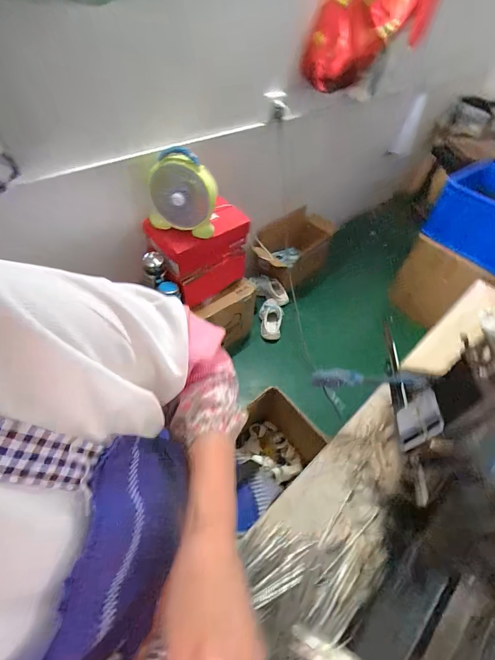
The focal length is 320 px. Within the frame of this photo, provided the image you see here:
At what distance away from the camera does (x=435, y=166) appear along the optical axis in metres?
2.01

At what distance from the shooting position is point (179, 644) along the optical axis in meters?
0.20

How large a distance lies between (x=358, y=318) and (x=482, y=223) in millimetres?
624

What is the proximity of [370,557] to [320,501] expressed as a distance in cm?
9.0

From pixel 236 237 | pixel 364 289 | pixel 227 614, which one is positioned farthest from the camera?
pixel 364 289

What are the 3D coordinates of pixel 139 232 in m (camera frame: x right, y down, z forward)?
(-0.385, -0.346, 1.129)

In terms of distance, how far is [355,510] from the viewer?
0.47 metres

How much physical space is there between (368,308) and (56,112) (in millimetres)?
1501

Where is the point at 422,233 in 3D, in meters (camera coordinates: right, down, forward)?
(0.806, -0.444, 1.460)

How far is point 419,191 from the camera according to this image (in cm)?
220.5

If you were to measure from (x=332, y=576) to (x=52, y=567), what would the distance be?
0.37 metres

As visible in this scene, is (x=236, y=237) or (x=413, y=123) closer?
(x=236, y=237)

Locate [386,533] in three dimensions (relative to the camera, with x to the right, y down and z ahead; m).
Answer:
(0.196, 0.288, 0.448)

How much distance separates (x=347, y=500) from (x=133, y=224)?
105.3cm

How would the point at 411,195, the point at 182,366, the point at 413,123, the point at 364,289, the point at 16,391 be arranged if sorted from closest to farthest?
the point at 16,391, the point at 182,366, the point at 364,289, the point at 413,123, the point at 411,195

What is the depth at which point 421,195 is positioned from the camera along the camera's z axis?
2.19 m

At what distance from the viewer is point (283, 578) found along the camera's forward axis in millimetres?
400

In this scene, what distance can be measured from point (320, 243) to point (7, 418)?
63.42 inches

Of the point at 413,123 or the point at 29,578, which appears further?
the point at 413,123

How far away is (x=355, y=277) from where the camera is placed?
1.60m

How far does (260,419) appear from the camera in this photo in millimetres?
1170

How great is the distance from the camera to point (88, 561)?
187 mm

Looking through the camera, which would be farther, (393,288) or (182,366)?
(393,288)
